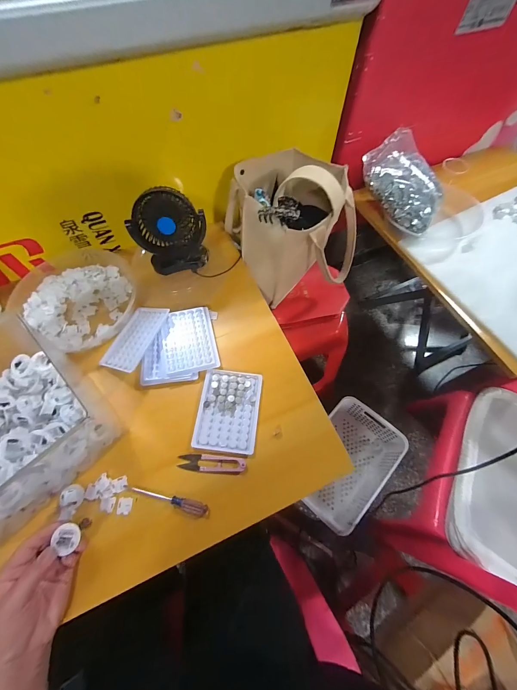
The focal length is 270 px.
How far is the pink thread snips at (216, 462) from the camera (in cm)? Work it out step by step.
Endpoints: (178, 459), (246, 463)
Physical span ≈ 10.4 cm
Span in pixels = √((246 − 178)² + (463 − 459)²) = 68 px
Depth = focal length × physical span ÷ span in pixels = 270 × 10.4 ÷ 68 = 41.3 cm
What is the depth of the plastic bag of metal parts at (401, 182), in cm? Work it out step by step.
Endpoints: (381, 143), (428, 229)
Physical span ≈ 23.4 cm
Span in pixels = √((428 − 381)² + (229 − 143)²) = 98 px
Depth = focal length × physical span ÷ span in pixels = 270 × 23.4 ÷ 98 = 64.5 cm
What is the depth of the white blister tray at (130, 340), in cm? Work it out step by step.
Endpoints: (154, 308), (114, 370)
Physical span ≈ 13.3 cm
Span in pixels = √((154 − 114)² + (370 − 308)²) = 74 px
Depth = focal length × physical span ÷ span in pixels = 270 × 13.3 ÷ 74 = 48.5 cm
